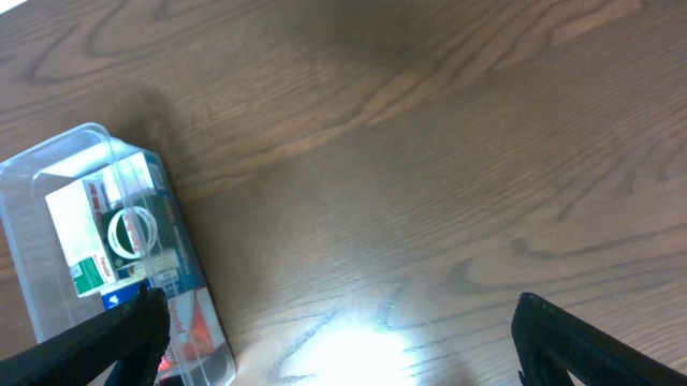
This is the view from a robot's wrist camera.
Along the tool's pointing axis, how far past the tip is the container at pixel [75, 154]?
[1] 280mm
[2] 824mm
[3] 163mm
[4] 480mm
[1]
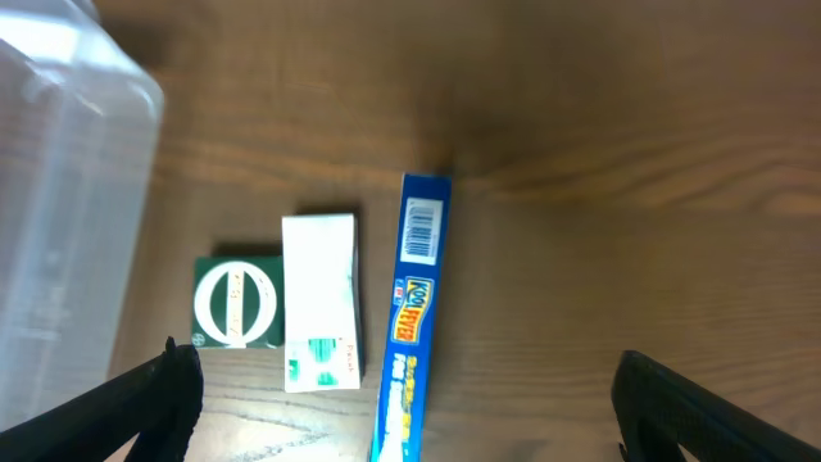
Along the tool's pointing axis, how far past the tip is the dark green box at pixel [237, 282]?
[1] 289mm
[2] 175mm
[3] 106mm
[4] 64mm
[2]
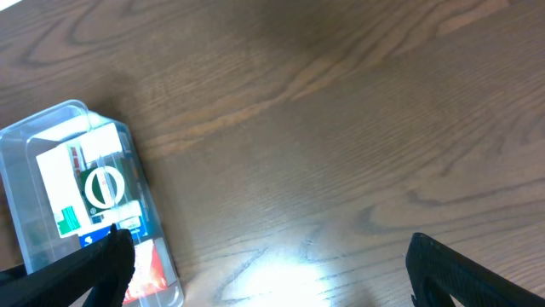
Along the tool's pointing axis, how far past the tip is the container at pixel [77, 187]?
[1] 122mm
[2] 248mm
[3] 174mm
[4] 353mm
[2]
